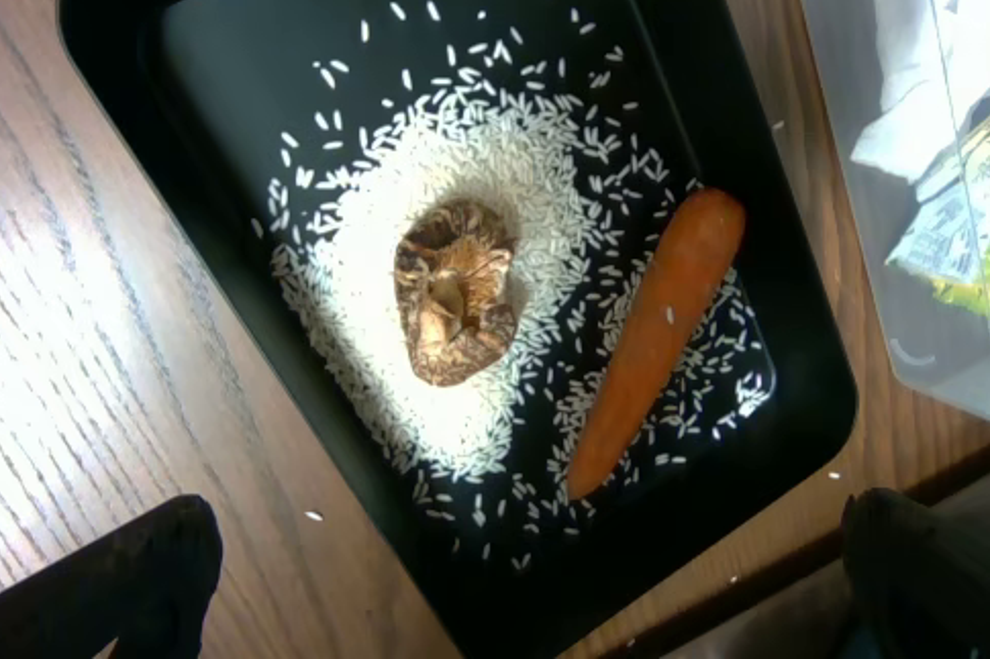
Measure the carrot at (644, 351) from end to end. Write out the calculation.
Physical size ~ 13.6 cm
Endpoints: (572, 498), (724, 193)
Size in the image = sqrt((724 - 572)**2 + (498 - 193)**2) = 341 px
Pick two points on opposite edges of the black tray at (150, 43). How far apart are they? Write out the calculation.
Physical size ~ 19.6 cm
Endpoints: (258, 341), (731, 32)
Size in the image = sqrt((731 - 258)**2 + (341 - 32)**2) = 565 px
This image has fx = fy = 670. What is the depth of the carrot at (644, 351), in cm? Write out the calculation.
Distance from the camera = focal length * physical size / size in the image = 670 * 13.6 / 341 = 26.7 cm
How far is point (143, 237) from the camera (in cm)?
21.6
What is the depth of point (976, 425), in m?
0.36
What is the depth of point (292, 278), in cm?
23.1
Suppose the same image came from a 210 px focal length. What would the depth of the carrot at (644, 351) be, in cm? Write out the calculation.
Distance from the camera = focal length * physical size / size in the image = 210 * 13.6 / 341 = 8.4 cm
